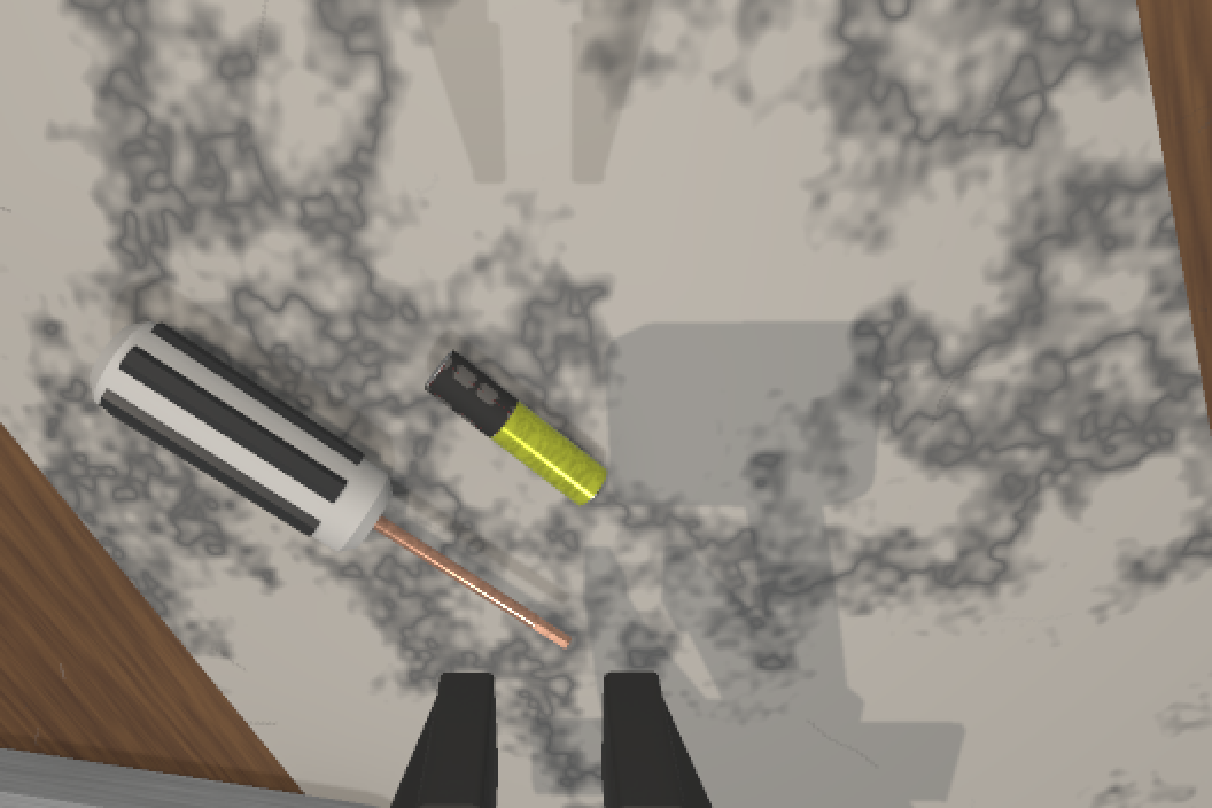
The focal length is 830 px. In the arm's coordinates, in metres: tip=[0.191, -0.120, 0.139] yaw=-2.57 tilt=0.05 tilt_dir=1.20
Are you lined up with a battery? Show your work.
Battery: at (515, 428)
Spot straight below the gripper: (563, 401)
Offset right in the image: about -0.010 m
Offset up in the image: about -0.002 m
Image right, in the arm's axes = (cos(yaw), sin(yaw)) = (cos(-2.57), sin(-2.57)) = (-0.841, -0.541)
Image up, in the arm's axes = (-sin(yaw), cos(yaw)) = (0.541, -0.841)
Move = offset right * image right + offset up * image up = -0.010 * (-0.841, -0.541) + (-0.002) * (0.541, -0.841) = (0.007, 0.007) m
Goal = tip + move = (0.191, -0.120) + (0.007, 0.007) = (0.198, -0.113) m
Length of the move = sqrt(0.007^2 + 0.007^2) = 0.010 m
Lined up (within 0.02 m)? 0.010 < 0.02, so yes
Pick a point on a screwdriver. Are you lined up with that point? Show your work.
Screwdriver: at (262, 448)
Spot straight below the gripper: (563, 401)
Offset right in the image: about -0.062 m
Offset up in the image: about -0.003 m
Image right, in the arm's axes = (cos(yaw), sin(yaw)) = (cos(-2.57), sin(-2.57)) = (-0.841, -0.541)
Image up, in the arm's axes = (-sin(yaw), cos(yaw)) = (0.541, -0.841)
Move = offset right * image right + offset up * image up = -0.062 * (-0.841, -0.541) + (-0.003) * (0.541, -0.841) = (0.051, 0.036) m
Goal = tip + move = (0.191, -0.120) + (0.051, 0.036) = (0.242, -0.084) m
Length of the move = sqrt(0.051^2 + 0.036^2) = 0.062 m
Lined up (within 0.02 m)? 0.062 >= 0.02, so no
